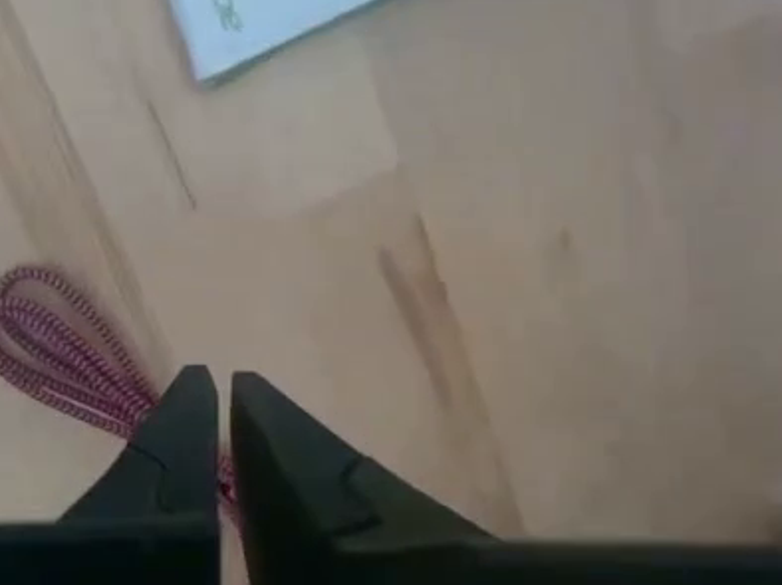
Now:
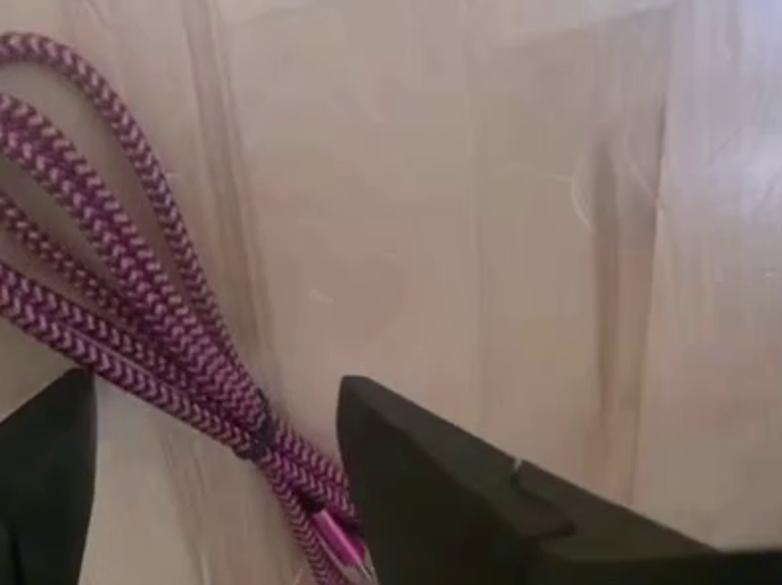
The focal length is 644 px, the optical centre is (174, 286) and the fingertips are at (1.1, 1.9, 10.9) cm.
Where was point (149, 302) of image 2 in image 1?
[105, 386]
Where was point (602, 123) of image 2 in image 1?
[378, 241]
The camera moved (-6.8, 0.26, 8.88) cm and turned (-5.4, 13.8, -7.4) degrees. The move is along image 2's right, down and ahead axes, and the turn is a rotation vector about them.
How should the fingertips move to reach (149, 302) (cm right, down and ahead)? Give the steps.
Same point in image 1: (105, 386)
Lens distortion: small
Corrected for the turn = (105, 386) rotated by (5.4, -13.8, 7.4) degrees = (-67, 308)
Parallax in x = -67 − 149 = -216 px
Pixels from centre = -67 − 174 = -241 px
Depth = (focal length × move right − pixels from centre × move ahead) ÷ parallax = (644 × (-6.8) − (-241) × 8.88) ÷ (-216) = (-4379.2 − (-2140.08)) ÷ (-216) = -2239.12 ÷ (-216) = 10.4 cm
Right of the camera = (x − centre x) × depth ÷ focal length = (149 − 174) × 10.4 ÷ 644 = -0.4 cm
Down from the camera = (y − centre y) × depth ÷ focal length = (302 − 286) × 10.4 ÷ 644 = 0.3 cm
Offset = (right, down, depth) − fingertips = (-0.4, 0.3, 10.4) − (1.1, 1.9, 10.9) = (-1.5, -1.6, -0.5) cm
Between the fingers? maybe
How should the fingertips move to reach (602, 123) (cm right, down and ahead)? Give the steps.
Same point in image 1: (378, 241)
Lens distortion: small
Corrected for the turn = (378, 241) rotated by (5.4, -13.8, 7.4) degrees = (226, 199)
Parallax in x = 226 − 602 = -376 px
Pixels from centre = 226 − 174 = 52 px
Depth = (focal length × move right − pixels from centre × move ahead) ÷ parallax = (644 × (-6.8) − 52 × 8.88) ÷ (-376) = (-4379.2 − 461.76) ÷ (-376) = -4840.96 ÷ (-376) = 12.9 cm
Right of the camera = (x − centre x) × depth ÷ focal length = (602 − 174) × 12.9 ÷ 644 = 8.6 cm
Down from the camera = (y − centre y) × depth ÷ focal length = (123 − 286) × 12.9 ÷ 644 = -3.3 cm
Offset = (right, down, depth) − fingertips = (8.6, -3.3, 12.9) − (1.1, 1.9, 10.9) = (7.5, -5.2, 2.0) cm
Between the fingers? no
